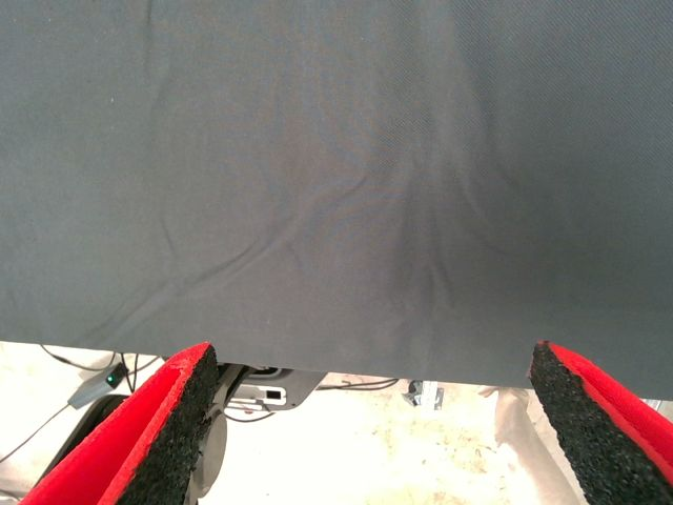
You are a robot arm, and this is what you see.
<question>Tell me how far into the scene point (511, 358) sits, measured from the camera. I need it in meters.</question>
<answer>0.265 m.</answer>
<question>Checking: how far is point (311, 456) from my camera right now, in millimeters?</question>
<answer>1753 mm.</answer>
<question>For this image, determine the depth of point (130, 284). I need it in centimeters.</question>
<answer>26.2 cm.</answer>
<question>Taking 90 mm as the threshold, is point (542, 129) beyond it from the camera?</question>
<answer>Yes.</answer>
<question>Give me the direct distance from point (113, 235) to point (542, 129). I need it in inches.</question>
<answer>9.9 in.</answer>
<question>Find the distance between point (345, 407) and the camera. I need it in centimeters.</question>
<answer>162.5 cm.</answer>
